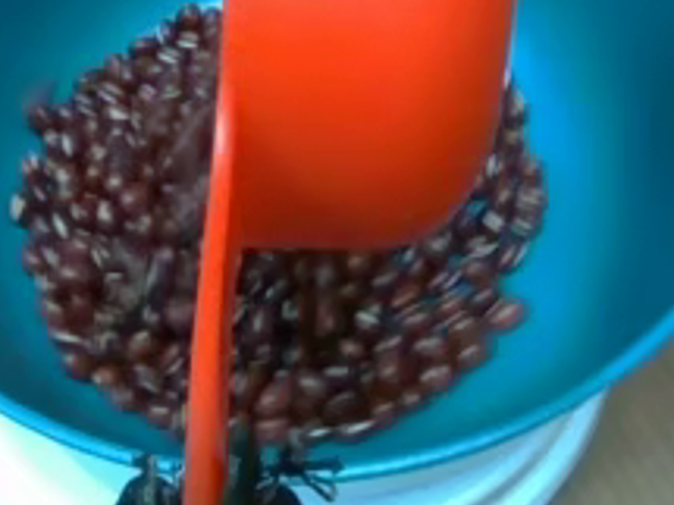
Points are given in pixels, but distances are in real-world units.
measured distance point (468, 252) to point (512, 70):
5.1 cm
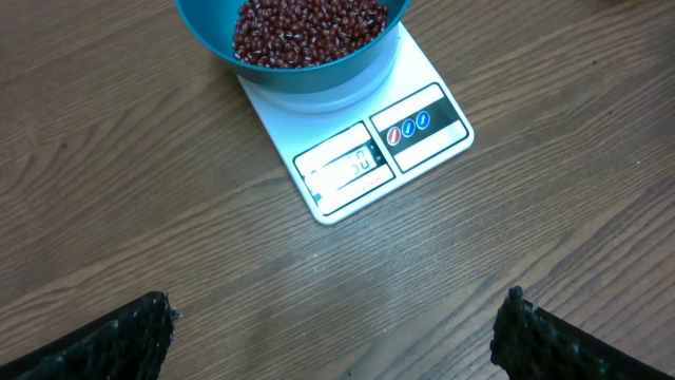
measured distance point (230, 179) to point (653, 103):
38.2 cm
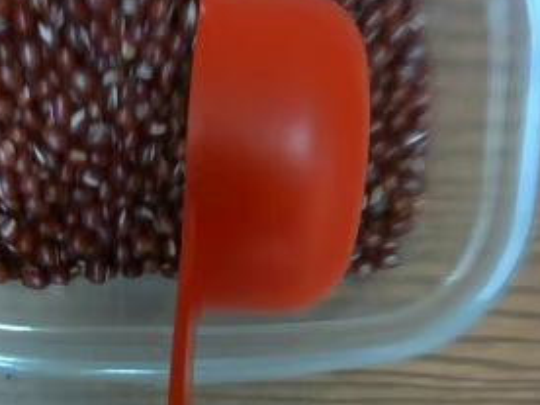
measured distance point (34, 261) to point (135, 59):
6.1 cm
